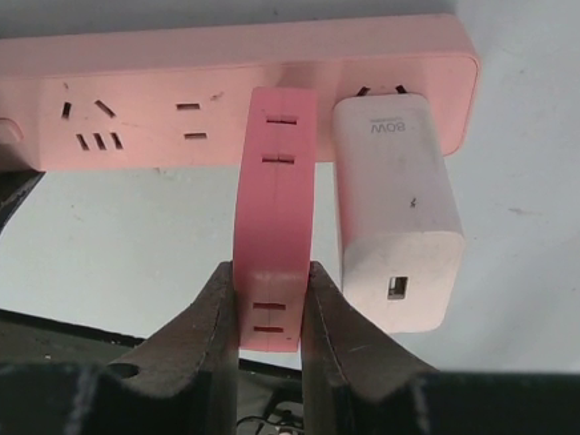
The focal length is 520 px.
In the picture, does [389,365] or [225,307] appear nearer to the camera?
[389,365]

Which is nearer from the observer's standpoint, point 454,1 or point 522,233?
point 454,1

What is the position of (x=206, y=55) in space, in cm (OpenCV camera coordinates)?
(-2.7, -5.2, 16.6)

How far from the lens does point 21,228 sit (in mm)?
257

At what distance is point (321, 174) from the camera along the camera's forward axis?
9.00 inches

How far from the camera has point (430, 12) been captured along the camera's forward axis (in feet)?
0.580

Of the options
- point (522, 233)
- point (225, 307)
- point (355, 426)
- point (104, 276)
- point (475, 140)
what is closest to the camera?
point (355, 426)

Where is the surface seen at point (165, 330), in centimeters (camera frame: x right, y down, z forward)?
(-2.2, 2.0, 9.1)

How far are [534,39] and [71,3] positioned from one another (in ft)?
0.534

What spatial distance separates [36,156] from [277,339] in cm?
12.0

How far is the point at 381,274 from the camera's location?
0.148 metres

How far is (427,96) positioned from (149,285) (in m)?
0.185

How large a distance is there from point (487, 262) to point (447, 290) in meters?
0.121

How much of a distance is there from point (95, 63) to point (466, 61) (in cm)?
11.9

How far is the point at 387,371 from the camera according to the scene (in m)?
0.072

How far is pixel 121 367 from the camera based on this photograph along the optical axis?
2.90 inches

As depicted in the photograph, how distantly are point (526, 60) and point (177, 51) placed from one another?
123mm

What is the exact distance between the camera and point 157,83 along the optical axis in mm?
167

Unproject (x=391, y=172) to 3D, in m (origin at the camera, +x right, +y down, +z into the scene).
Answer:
(0.028, -0.013, 0.146)

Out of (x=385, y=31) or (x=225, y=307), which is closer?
(x=225, y=307)

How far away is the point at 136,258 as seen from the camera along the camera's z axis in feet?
0.888

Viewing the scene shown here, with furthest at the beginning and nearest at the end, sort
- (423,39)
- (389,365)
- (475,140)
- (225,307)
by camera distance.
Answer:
(475,140)
(423,39)
(225,307)
(389,365)

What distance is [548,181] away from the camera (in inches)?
8.87
